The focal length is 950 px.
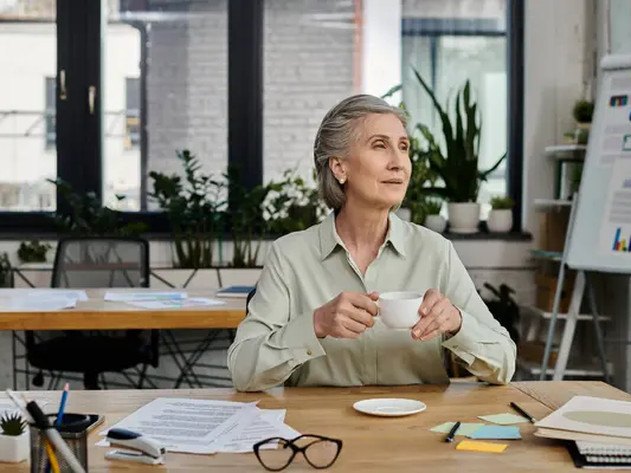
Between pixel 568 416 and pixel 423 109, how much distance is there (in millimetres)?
3789

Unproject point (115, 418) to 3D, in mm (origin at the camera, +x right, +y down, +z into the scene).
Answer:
(-368, 334, 1744)

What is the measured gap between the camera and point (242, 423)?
1696 mm

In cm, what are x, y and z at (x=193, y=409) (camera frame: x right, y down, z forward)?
(-23, 33, 179)

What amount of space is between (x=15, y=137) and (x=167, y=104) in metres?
0.85

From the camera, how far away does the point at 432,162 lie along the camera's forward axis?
16.4 feet

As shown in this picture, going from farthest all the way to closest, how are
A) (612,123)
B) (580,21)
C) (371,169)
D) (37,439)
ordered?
(580,21)
(612,123)
(371,169)
(37,439)

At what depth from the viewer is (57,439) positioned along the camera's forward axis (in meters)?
1.18

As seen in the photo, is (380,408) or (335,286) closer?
(380,408)

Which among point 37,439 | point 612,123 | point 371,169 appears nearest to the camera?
point 37,439

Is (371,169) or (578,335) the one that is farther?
(578,335)

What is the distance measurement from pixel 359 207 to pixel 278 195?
295 cm

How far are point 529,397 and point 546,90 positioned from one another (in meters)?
3.41

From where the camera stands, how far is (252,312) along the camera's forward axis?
84.2 inches

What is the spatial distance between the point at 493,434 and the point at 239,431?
43cm

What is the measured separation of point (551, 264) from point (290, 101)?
1.66 m

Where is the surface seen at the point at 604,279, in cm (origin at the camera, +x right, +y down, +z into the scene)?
(145, 22, 480)

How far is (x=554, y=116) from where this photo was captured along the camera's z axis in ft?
16.6

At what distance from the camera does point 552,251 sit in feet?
16.0

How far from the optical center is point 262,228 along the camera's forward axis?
196 inches

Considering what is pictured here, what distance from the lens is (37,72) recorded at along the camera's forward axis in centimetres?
521

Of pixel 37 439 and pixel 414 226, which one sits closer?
pixel 37 439

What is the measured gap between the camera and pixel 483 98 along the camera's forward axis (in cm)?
530
